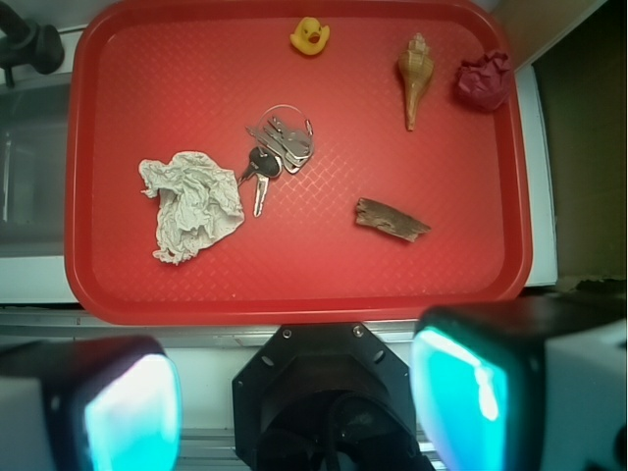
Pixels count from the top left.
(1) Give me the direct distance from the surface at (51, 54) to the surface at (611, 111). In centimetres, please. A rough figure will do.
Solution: 49 centimetres
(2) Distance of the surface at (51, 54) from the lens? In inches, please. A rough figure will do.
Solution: 11 inches
